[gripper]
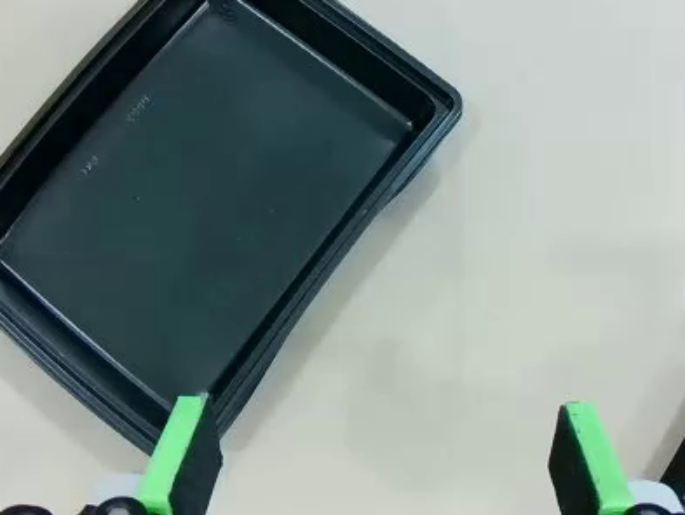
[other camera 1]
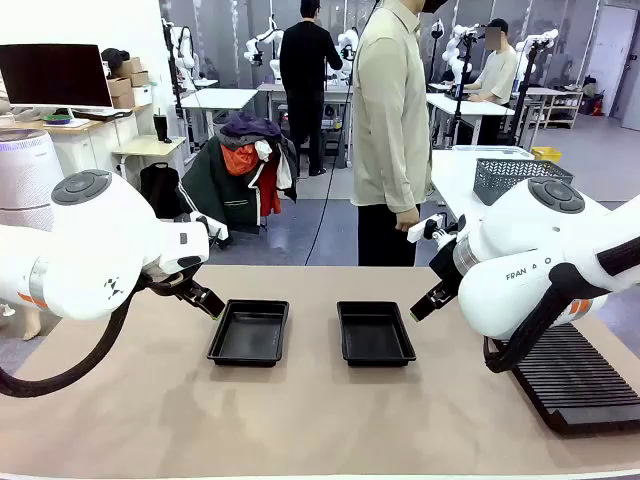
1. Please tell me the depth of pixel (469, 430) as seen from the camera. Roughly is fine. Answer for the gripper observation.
26 centimeters.
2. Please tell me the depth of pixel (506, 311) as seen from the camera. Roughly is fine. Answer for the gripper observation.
27 centimeters.
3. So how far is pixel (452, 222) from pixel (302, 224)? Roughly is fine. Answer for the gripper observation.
7 centimeters.
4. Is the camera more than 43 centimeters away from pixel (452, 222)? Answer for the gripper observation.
No.
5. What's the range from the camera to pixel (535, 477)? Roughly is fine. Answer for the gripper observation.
26 centimeters.
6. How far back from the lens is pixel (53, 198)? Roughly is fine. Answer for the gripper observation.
26 centimeters.
